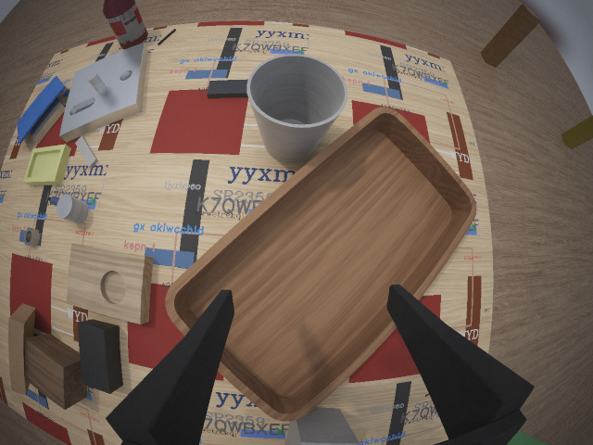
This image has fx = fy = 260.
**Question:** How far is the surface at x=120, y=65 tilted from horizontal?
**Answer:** 0°

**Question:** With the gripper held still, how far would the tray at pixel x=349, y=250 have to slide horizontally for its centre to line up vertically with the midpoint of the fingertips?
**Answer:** 61 mm

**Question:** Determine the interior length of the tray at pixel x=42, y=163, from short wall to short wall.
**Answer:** 75 mm

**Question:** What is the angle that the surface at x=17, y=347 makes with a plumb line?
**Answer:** 53°

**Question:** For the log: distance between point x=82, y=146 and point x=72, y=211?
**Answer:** 112 mm

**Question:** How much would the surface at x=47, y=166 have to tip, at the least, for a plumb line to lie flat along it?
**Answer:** 90°

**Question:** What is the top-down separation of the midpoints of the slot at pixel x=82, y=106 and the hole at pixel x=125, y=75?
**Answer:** 83 mm

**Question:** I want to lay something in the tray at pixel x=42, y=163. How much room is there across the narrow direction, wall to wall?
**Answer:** 42 mm

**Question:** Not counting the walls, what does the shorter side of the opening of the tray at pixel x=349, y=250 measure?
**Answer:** 158 mm

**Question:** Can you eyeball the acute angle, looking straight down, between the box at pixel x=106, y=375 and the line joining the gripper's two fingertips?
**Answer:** 87°

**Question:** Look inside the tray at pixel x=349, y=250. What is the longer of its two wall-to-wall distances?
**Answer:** 312 mm

